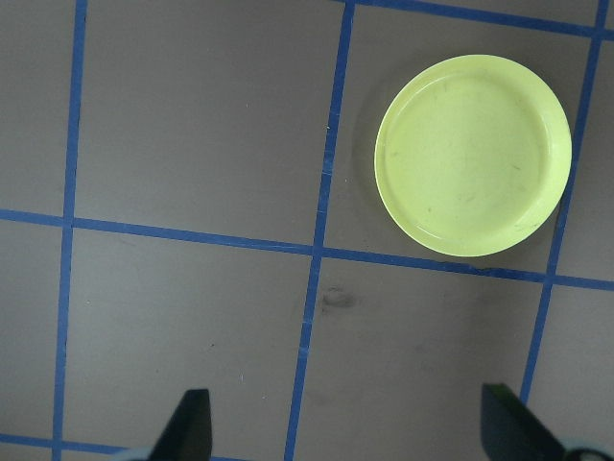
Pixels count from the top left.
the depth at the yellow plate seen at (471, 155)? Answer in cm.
43.1 cm
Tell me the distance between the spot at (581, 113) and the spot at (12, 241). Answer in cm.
57.2 cm
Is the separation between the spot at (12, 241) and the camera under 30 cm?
no
